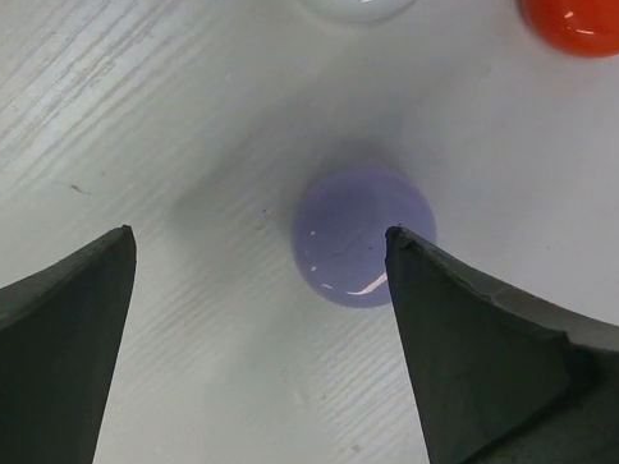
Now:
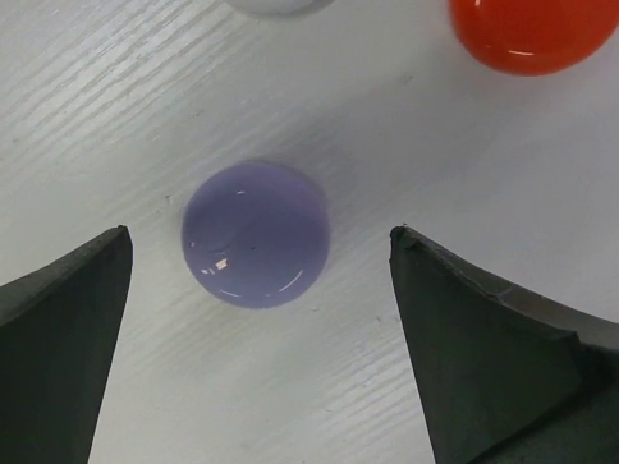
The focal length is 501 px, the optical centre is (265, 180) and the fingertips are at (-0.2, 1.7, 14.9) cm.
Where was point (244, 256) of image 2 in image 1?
[364, 256]
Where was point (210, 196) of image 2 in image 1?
[319, 202]
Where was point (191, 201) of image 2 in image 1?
[298, 210]
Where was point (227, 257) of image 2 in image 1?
[347, 259]
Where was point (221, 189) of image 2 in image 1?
[330, 194]
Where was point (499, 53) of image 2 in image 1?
[574, 37]
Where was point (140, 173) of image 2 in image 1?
[234, 191]
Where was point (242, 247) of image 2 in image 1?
[362, 248]
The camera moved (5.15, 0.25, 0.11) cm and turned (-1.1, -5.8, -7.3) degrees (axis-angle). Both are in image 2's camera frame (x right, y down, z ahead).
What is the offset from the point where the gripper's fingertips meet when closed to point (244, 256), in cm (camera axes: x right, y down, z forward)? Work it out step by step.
In image 1: (364, 256)
Lens distortion: small
Corrected for the turn = (364, 256) rotated by (1.1, 5.8, 7.3) degrees = (407, 263)
Shift in x = 407 − 244 = 163 px
Pixels from centre = 407 − 265 = 142 px
Depth = (focal length × move right − pixels from centre × move ahead) ÷ shift = (501 × 5.15 − 142 × 0.11) ÷ 163 = (2580.15 − 15.62) ÷ 163 = 2564.53 ÷ 163 = 15.7 cm
Right of the camera = (x − centre x) × depth ÷ focal length = (244 − 265) × 15.7 ÷ 501 = -0.7 cm
Down from the camera = (y − centre y) × depth ÷ focal length = (256 − 180) × 15.7 ÷ 501 = 2.4 cm
From the fingertips = (right, down, depth) − fingertips = (-0.7, 2.4, 15.7) − (-0.2, 1.7, 14.9) = (-0.5, 0.7, 0.8) cm
Between the fingers? maybe
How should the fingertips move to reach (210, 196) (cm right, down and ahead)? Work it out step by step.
In image 1: (319, 202)
Lens distortion: small
Corrected for the turn = (319, 202) rotated by (1.1, 5.8, 7.3) degrees = (368, 203)
Shift in x = 368 − 210 = 158 px
Pixels from centre = 368 − 265 = 103 px
Depth = (focal length × move right − pixels from centre × move ahead) ÷ shift = (501 × 5.15 − 103 × 0.11) ÷ 158 = (2580.15 − 11.33) ÷ 158 = 2568.82 ÷ 158 = 16.3 cm
Right of the camera = (x − centre x) × depth ÷ focal length = (210 − 265) × 16.3 ÷ 501 = -1.8 cm
Down from the camera = (y − centre y) × depth ÷ focal length = (196 − 180) × 16.3 ÷ 501 = 0.5 cm
From the fingertips = (right, down, depth) − fingertips = (-1.8, 0.5, 16.3) − (-0.2, 1.7, 14.9) = (-1.6, -1.2, 1.4) cm
Between the fingers? no
